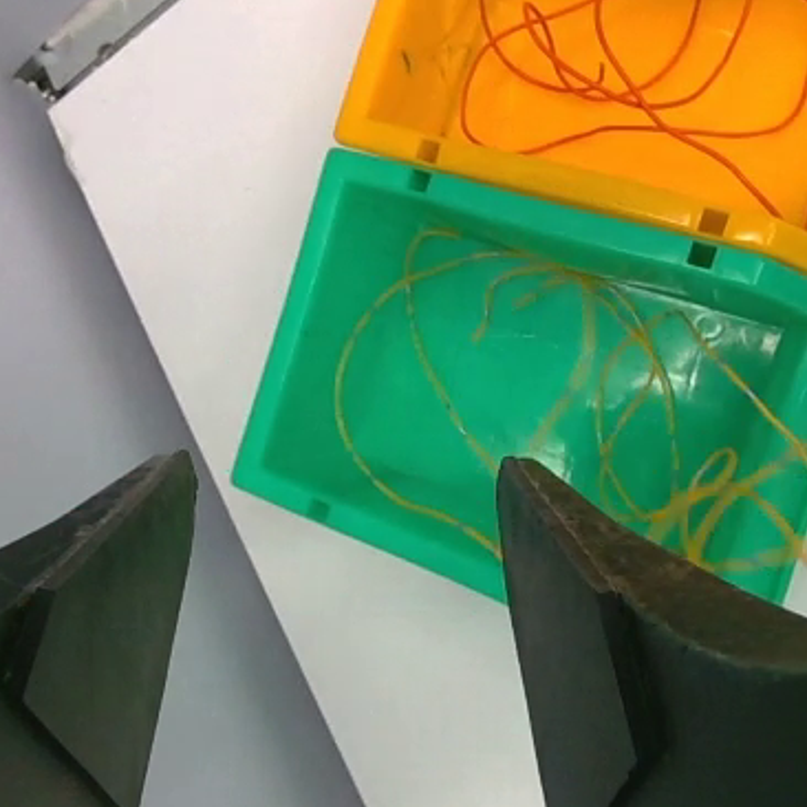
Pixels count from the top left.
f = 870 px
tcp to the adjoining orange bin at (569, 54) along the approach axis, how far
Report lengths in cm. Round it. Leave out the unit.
22
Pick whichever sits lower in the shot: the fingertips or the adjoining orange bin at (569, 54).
the fingertips
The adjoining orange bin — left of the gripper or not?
no
